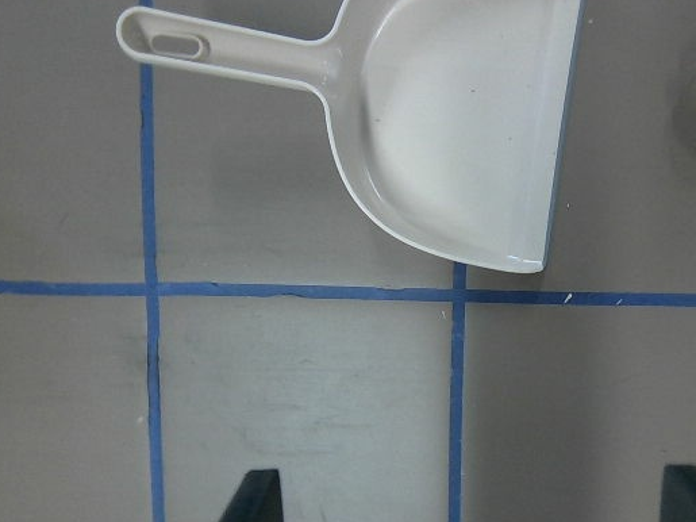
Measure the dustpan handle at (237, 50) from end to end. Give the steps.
Actual size ≈ 13.0 cm
Edges: (117, 30), (335, 68)
Apparent size = sqrt((335 - 117)^2 + (68 - 30)^2) = 221 px
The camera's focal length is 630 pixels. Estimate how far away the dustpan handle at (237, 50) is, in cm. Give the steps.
Distance = focal length * actual size / apparent size = 630 * 13.0 / 221 = 37.1 cm
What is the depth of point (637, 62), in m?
0.458
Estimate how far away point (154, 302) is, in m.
0.486
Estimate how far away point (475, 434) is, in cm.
48.9
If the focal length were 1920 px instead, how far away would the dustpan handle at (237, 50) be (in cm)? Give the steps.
Distance = focal length * actual size / apparent size = 1920 * 13.0 / 221 = 112.9 cm
